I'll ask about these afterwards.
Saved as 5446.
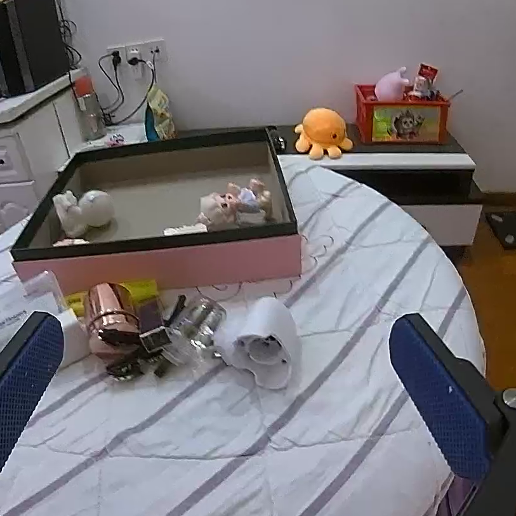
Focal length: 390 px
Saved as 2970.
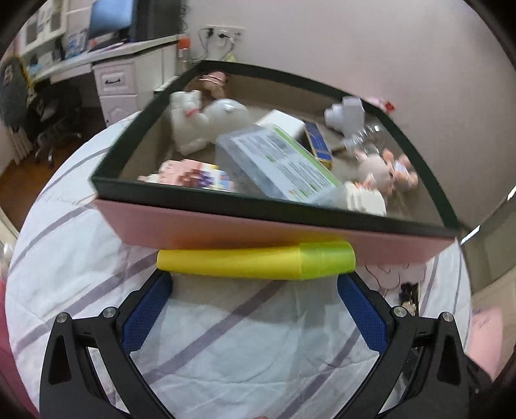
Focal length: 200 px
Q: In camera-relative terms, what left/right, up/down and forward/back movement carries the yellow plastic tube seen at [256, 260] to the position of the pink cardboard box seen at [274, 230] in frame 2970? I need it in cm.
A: Right by 0.8 cm / up by 1.4 cm / back by 0.2 cm.
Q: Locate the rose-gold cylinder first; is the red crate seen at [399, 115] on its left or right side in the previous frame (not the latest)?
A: Right.
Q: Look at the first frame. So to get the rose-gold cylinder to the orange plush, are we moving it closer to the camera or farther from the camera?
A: Farther.
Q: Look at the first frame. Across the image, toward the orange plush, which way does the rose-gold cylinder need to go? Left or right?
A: Right.
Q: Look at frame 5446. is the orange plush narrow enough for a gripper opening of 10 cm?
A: Nope.
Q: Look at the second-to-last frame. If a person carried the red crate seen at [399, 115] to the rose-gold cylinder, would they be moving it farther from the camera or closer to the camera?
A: Closer.
